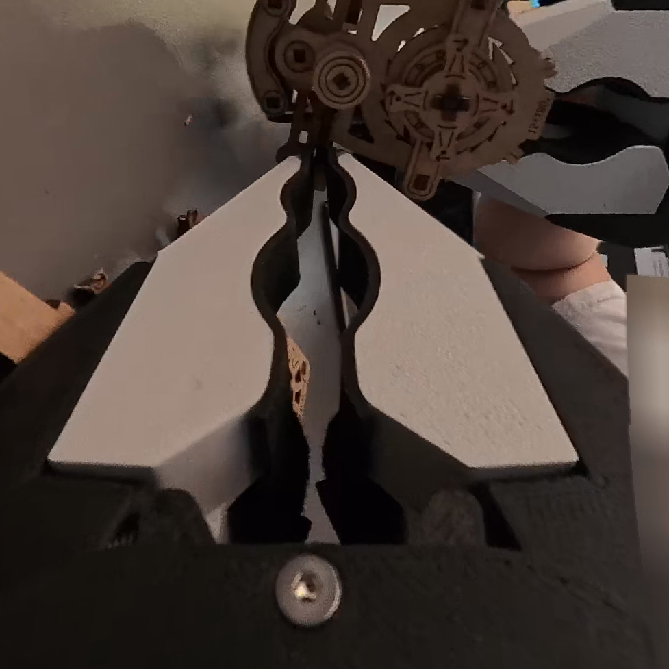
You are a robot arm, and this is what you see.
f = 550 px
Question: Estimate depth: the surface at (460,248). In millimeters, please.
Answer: About 98 millimeters from the camera.

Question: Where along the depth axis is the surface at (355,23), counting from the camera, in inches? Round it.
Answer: I'd say 5 inches.

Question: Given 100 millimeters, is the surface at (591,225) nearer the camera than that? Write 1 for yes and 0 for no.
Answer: 0

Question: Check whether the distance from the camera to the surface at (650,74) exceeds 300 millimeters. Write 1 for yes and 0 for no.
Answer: 0

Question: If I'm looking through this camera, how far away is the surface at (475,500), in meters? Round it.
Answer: It's 0.07 meters away.

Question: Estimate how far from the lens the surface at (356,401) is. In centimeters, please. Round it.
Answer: Depth: 8 centimeters.

